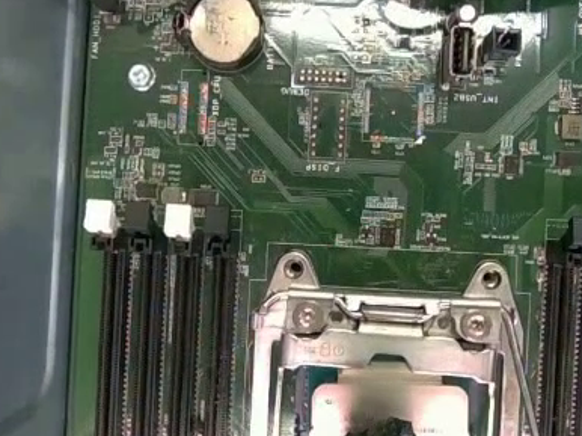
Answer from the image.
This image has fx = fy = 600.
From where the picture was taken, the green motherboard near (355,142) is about 17 cm away.
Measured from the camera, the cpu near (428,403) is 16 cm away.
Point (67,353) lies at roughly 18 cm from the camera.
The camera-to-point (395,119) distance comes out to 17 cm.
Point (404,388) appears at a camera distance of 16 cm.
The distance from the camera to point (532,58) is 17 cm.
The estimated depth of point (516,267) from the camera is 17 cm.
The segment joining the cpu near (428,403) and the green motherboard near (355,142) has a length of 8 cm.
